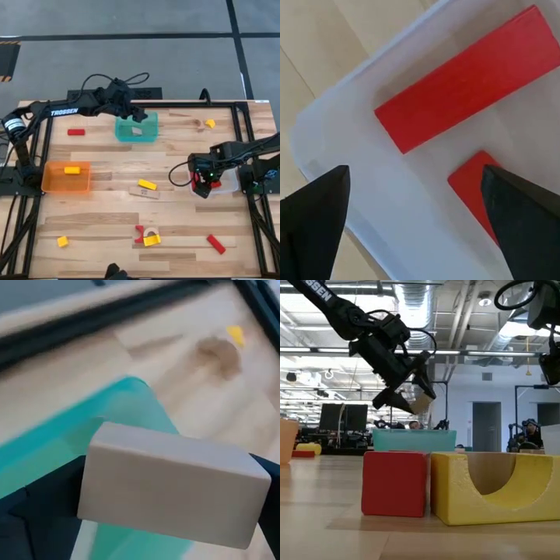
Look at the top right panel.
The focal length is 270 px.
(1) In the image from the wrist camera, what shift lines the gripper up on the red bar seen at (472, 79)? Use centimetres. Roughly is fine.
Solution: 3 to the right and 3 up
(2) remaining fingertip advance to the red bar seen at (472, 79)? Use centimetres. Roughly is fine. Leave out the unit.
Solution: 3
